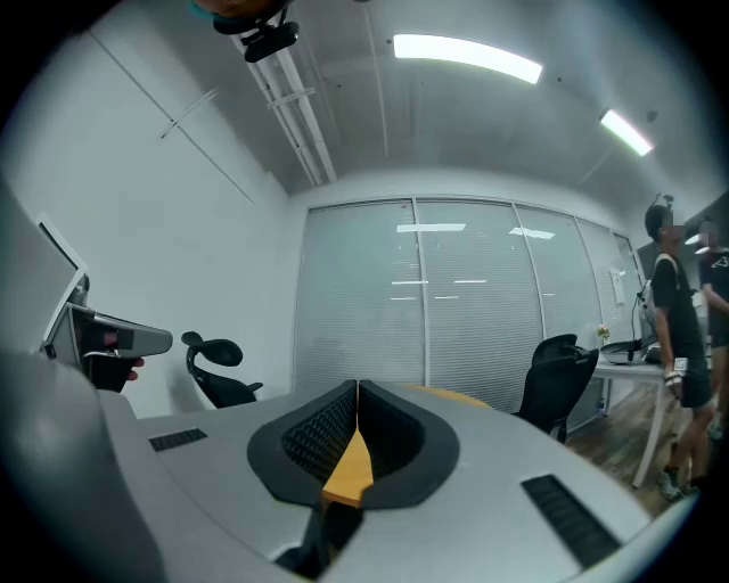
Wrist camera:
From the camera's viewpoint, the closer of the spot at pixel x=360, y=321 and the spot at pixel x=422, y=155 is the spot at pixel x=360, y=321.
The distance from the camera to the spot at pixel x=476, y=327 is four feet.
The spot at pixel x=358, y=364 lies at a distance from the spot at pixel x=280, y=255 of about four feet.
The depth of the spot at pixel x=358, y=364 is four feet.
